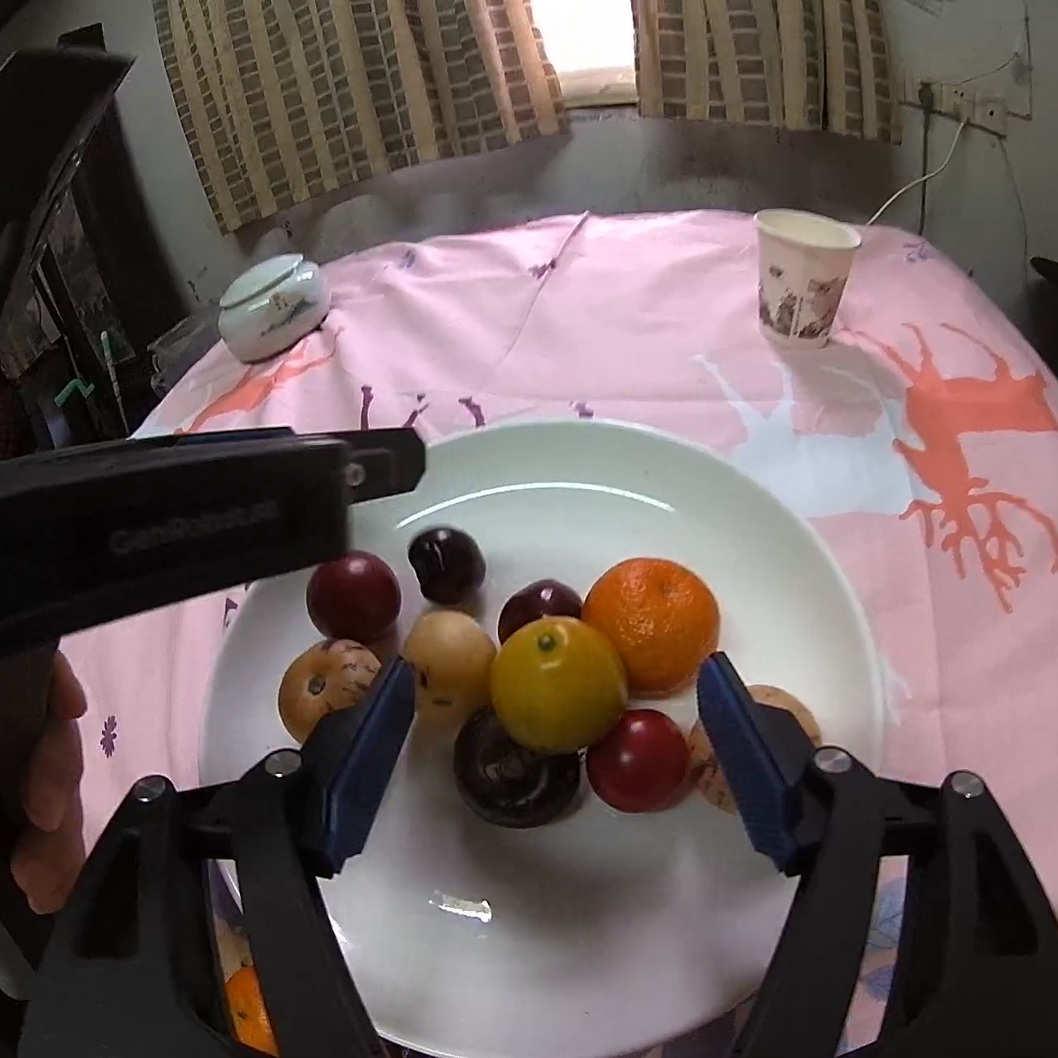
To slide the paper cup until it touches the yellow fruit located at (558, 676), which way, left or right, must the paper cup be pushed as seen in the image?
Answer:
left
Would shifting the paper cup a little to the left in the picture bring it closer to the yellow fruit located at (558, 676) there?
Answer:
yes
If the two were slid sideways, each keeping its distance from the camera, until they overlapped in the picture, which of the yellow fruit located at (558, 676) or the paper cup would be on top?
Answer:
the yellow fruit
Comparing closeness to the camera, which of these claims is accurate: the yellow fruit located at (558, 676) is nearer or the paper cup is nearer?
Answer:
the yellow fruit is nearer
Turn the image upside down: which of the yellow fruit located at (558, 676) or the paper cup would now appear higher?
Answer:
the yellow fruit
